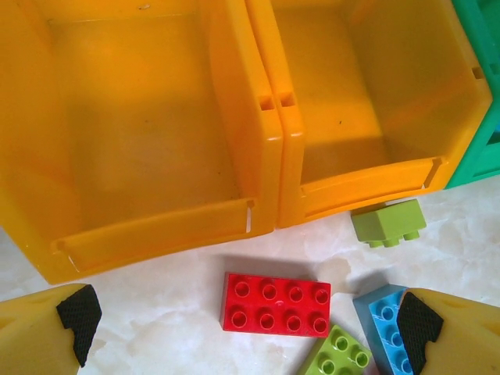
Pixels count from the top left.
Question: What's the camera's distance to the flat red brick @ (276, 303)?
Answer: 178 millimetres

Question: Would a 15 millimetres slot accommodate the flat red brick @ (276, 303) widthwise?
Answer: no

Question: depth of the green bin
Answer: 186 millimetres

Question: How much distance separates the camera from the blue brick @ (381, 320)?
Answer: 189 millimetres

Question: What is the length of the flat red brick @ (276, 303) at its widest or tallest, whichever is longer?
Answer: 64 millimetres

